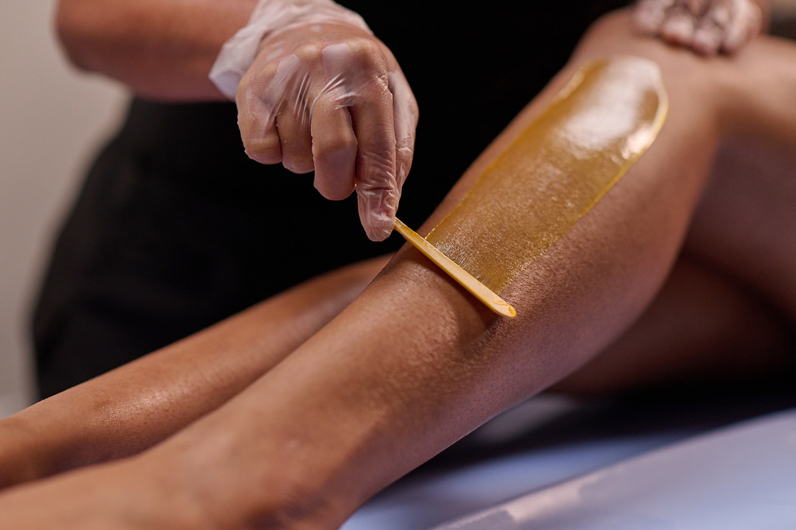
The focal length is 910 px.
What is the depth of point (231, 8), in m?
0.721
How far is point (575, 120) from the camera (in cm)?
64.8
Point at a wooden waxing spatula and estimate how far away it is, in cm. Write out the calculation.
Position in the image: (457, 272)
Opposite edges: (395, 223), (513, 317)
Size in the image = √((513 − 395)² + (317 − 223)²) = 151 px
Physical size ≈ 9.5 cm
Depth = focal length × physical size / size in the image = 910 × 9.5 / 151 = 57.3 cm
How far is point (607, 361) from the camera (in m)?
0.760
